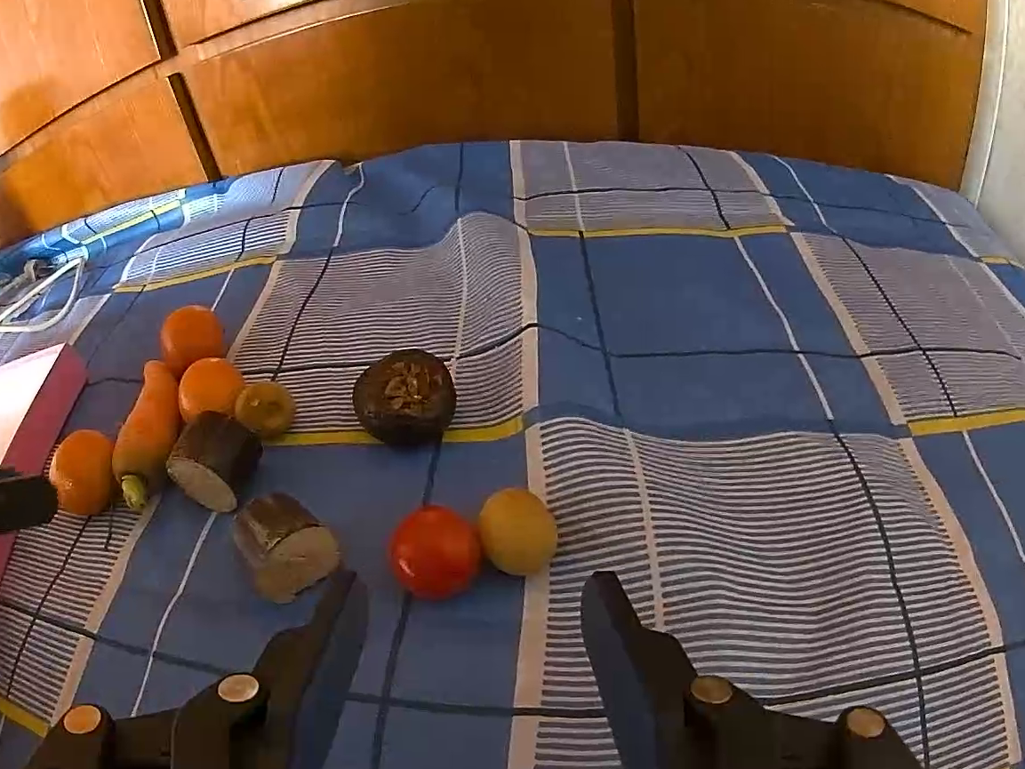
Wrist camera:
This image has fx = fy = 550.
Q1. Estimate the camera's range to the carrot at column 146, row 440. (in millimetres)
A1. 214 millimetres

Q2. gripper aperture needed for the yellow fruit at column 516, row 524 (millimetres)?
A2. 23 millimetres

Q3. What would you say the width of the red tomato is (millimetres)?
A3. 28 millimetres

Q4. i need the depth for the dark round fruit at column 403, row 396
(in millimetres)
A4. 211 millimetres

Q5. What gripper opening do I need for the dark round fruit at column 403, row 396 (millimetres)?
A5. 42 millimetres

